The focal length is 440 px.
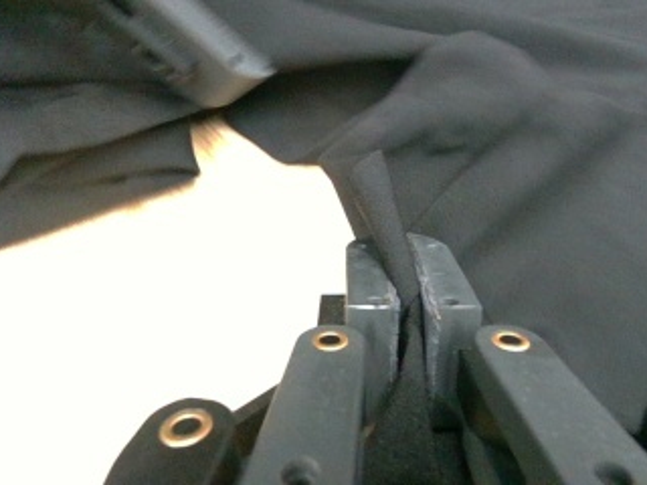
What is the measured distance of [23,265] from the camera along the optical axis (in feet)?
0.49

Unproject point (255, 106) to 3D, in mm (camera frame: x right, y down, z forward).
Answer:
(-27, -56, 182)

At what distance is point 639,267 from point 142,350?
0.17 meters

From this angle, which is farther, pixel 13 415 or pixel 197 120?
pixel 197 120

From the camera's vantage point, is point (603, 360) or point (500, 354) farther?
point (603, 360)

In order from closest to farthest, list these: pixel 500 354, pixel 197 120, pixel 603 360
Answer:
1. pixel 500 354
2. pixel 603 360
3. pixel 197 120

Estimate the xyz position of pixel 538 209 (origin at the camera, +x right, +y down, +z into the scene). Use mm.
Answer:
(81, -13, 159)

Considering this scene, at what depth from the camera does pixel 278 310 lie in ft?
0.44

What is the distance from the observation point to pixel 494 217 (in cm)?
15.2

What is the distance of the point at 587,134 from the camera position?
0.17m

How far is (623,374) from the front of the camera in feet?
0.39

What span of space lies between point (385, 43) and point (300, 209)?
3.24 inches

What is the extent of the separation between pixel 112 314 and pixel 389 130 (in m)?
0.11

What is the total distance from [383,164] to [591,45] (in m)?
0.12

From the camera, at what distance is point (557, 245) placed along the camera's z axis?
15.0 cm

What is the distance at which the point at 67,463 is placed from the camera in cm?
12.3

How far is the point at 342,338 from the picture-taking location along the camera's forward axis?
0.07 meters

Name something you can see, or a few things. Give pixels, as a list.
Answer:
- trousers (383,203)
